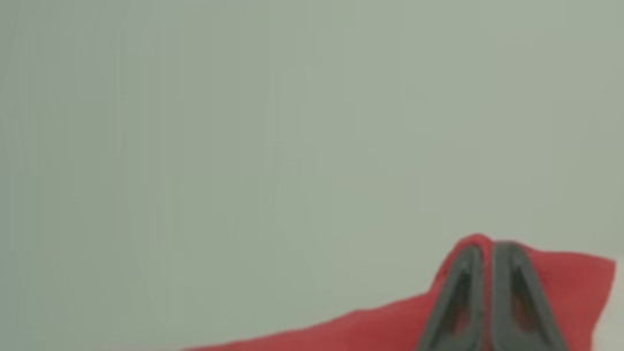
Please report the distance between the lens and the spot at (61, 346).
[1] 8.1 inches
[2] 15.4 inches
[2]

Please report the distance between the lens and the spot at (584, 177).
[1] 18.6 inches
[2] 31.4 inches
[1]

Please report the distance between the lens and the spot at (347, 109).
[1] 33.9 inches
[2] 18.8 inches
[2]

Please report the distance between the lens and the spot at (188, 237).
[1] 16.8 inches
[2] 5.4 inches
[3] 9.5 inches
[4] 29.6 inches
[1]

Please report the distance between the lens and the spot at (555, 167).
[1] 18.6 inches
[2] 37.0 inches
[1]

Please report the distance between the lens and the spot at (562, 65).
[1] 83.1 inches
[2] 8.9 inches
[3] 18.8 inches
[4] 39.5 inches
[3]

